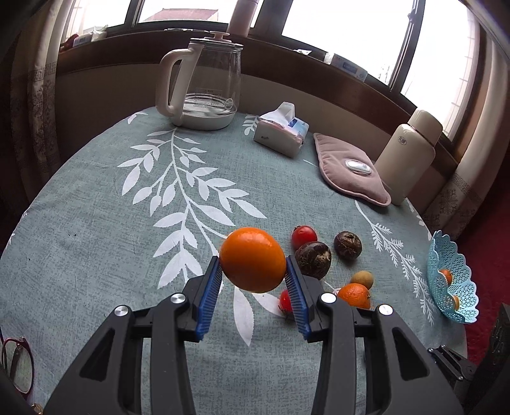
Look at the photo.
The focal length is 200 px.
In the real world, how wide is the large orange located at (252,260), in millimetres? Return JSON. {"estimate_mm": 41}
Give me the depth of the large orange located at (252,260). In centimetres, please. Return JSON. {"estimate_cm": 10.2}
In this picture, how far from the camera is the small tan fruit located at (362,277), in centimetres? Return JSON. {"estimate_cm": 18.8}
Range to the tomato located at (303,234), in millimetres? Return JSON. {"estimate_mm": 206}
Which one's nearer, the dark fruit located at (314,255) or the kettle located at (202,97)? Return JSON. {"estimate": "dark fruit"}
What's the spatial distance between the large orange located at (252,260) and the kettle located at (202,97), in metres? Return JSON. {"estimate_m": 0.384}
